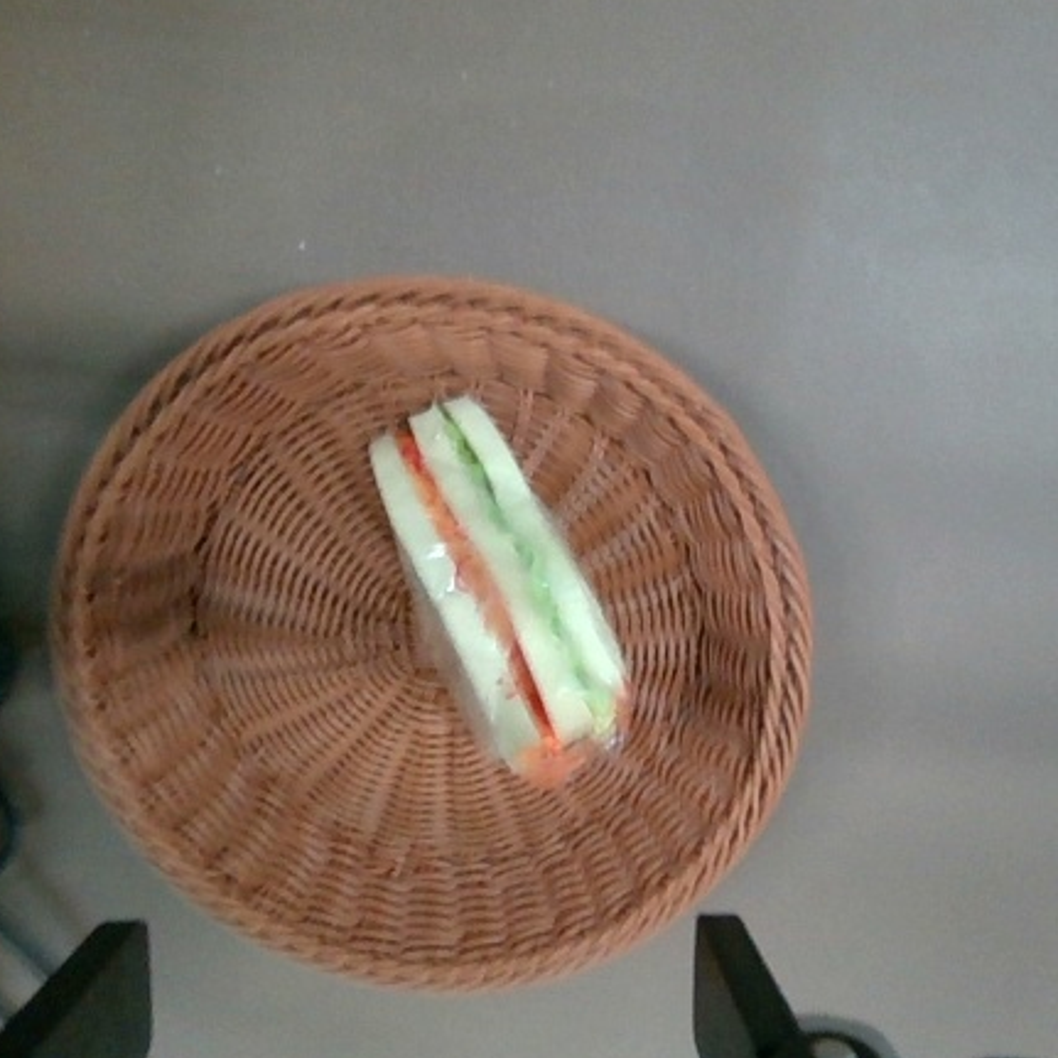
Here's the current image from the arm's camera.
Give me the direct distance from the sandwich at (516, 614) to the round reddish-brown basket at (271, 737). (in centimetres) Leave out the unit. 17.0
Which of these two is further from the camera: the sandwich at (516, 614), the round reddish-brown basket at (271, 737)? round reddish-brown basket
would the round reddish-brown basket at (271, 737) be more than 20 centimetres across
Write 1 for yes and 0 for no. 1
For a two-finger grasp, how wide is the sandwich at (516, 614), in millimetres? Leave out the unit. 52
